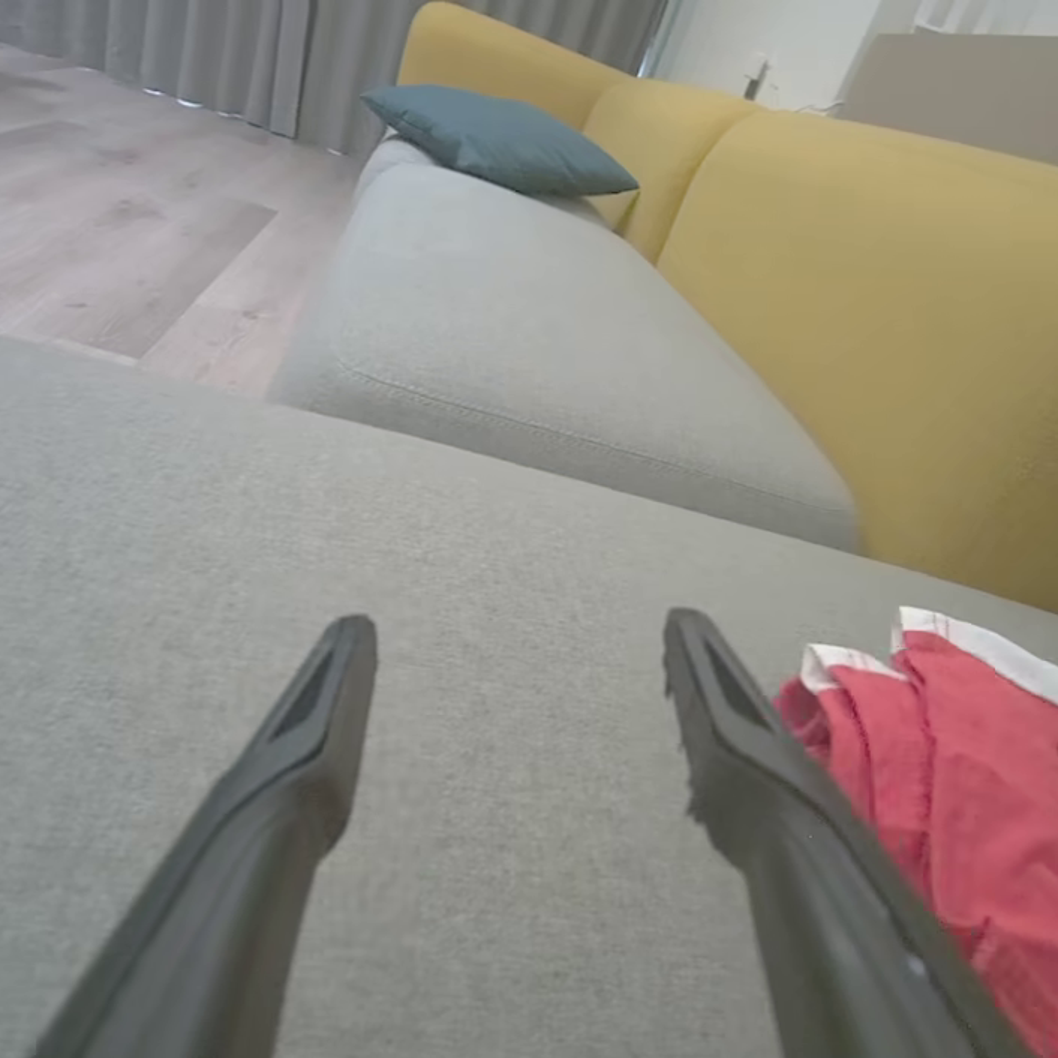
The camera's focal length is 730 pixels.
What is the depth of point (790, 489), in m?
0.68
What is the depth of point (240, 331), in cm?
136.4
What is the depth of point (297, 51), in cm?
302.6
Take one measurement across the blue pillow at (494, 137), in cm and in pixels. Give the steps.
True size: about 65.2 cm
Endpoints: (366, 94), (637, 186)
Apparent size = sqrt((637 - 366)^2 + (186 - 94)^2) = 286 px
